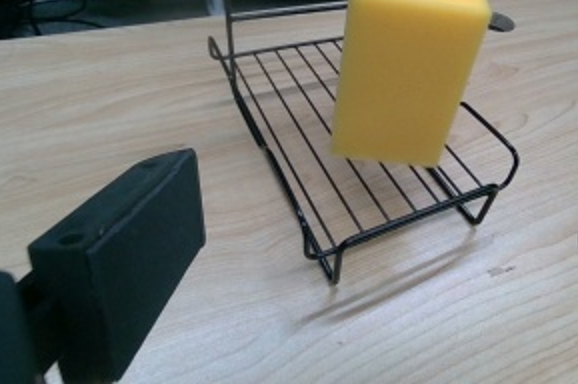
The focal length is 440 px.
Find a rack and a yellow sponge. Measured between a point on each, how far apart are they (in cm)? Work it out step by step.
Rack: pixel (357, 199), depth ≈ 29.9 cm
Yellow sponge: pixel (419, 17), depth ≈ 20.9 cm
Gap across the image ≈ 10.3 cm
Depth gap = 29.9 - 20.9 = 9.0 cm
Distance = √(gap across the image² + depth gap²) = √(10.3² + 9.0²) = 13.7 cm
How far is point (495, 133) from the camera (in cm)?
27.3
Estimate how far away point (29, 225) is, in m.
0.254
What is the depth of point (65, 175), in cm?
28.2
